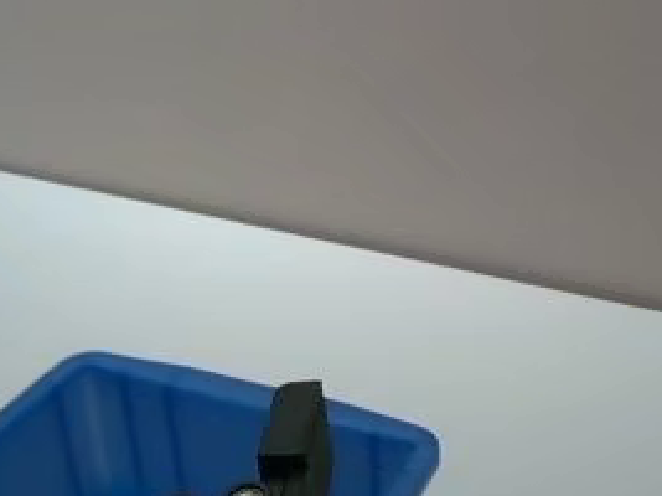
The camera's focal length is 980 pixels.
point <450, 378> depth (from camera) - 547 mm
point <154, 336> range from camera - 606 mm
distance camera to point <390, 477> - 407 mm
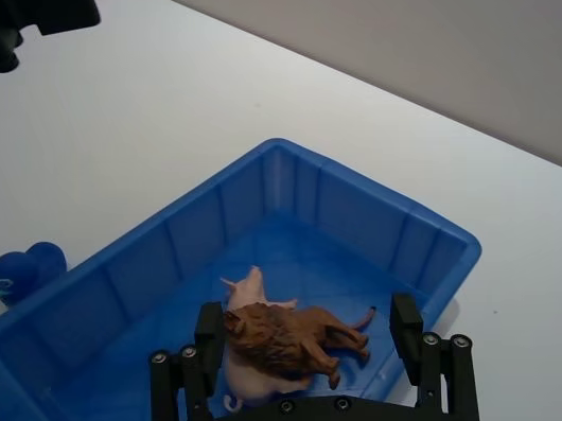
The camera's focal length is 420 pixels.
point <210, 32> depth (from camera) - 632 mm
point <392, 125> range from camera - 469 mm
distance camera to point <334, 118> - 480 mm
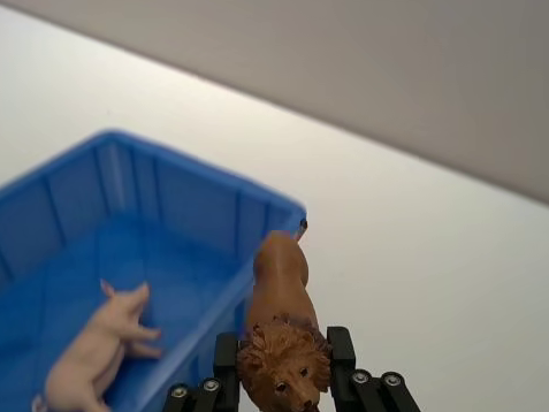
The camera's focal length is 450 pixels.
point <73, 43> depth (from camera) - 643 mm
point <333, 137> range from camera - 512 mm
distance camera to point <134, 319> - 278 mm
